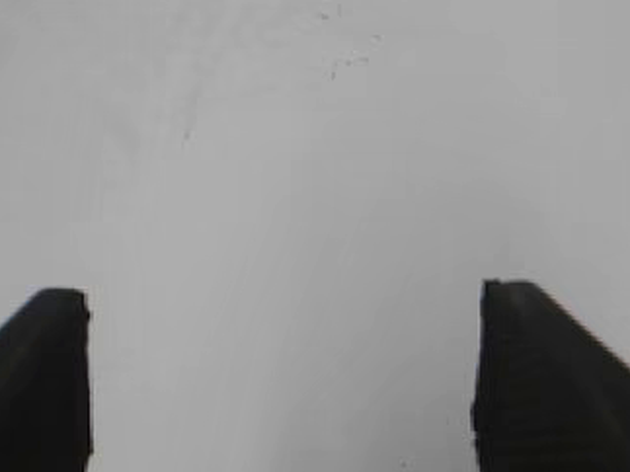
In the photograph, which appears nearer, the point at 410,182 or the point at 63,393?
the point at 63,393

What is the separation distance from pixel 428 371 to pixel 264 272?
3.04 inches

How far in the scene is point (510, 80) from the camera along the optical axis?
449 mm

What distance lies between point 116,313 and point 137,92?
0.378 feet

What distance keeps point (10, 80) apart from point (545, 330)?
1.291ft

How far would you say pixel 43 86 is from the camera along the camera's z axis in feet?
1.47

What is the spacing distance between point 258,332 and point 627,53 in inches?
8.90

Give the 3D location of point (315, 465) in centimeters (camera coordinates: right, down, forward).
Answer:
(0.0, 8.2, 35.4)

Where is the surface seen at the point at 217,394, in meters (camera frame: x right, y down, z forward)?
(-0.037, 0.060, 0.367)

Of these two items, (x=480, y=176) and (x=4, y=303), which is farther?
(x=480, y=176)

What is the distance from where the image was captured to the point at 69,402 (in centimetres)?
11.0

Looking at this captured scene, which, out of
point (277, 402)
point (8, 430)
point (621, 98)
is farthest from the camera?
point (621, 98)

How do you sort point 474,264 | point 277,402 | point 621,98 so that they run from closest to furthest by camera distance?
point 277,402
point 474,264
point 621,98

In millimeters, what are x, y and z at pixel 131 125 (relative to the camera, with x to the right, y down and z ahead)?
(-84, -51, 435)

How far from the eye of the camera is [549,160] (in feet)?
1.39

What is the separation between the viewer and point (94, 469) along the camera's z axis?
0.35 m

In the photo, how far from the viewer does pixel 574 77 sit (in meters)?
0.45

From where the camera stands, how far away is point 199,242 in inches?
15.83

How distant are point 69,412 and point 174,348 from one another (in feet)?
0.89

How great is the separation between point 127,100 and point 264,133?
67mm

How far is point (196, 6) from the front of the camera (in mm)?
476

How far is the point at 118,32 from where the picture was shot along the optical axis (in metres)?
0.47

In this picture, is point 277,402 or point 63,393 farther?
point 277,402
